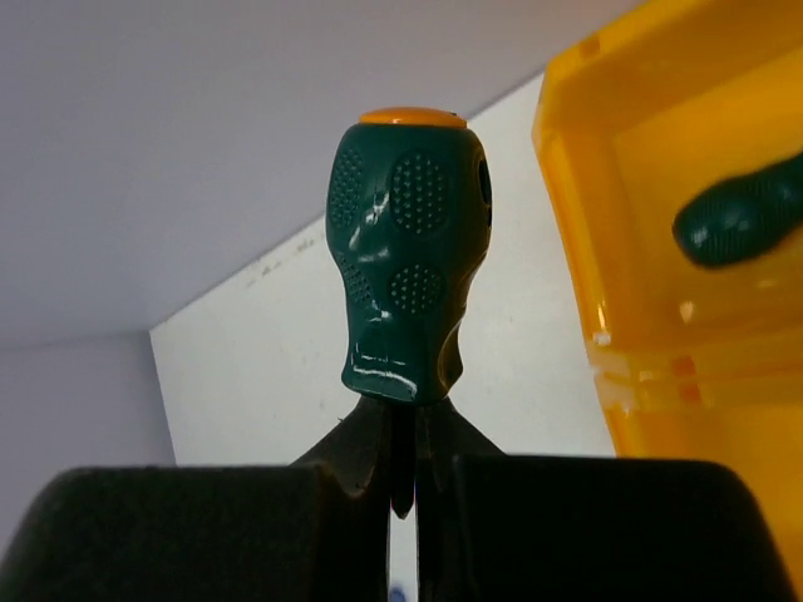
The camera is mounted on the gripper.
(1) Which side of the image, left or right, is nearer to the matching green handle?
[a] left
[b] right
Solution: b
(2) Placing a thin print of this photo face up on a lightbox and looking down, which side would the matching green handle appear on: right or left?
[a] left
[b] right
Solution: b
